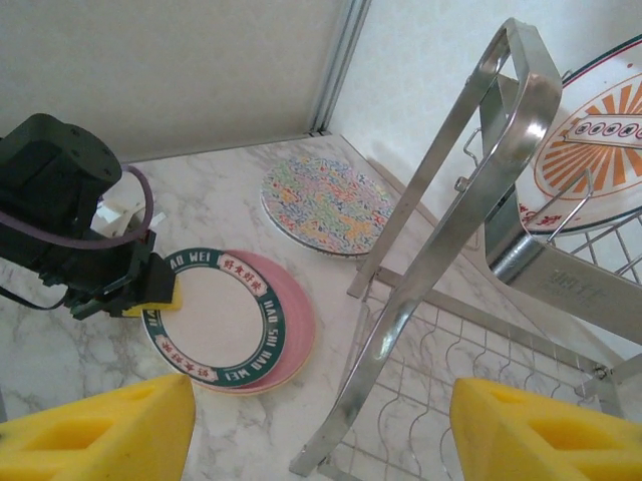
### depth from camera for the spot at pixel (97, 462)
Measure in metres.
0.057 m

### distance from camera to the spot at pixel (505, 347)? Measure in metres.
0.573 m

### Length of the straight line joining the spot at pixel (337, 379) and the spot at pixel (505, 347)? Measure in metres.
0.258 m

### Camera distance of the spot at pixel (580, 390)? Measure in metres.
0.559 m

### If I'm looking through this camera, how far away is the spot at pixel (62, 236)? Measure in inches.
12.6 in

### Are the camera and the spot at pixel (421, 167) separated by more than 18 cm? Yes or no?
Yes

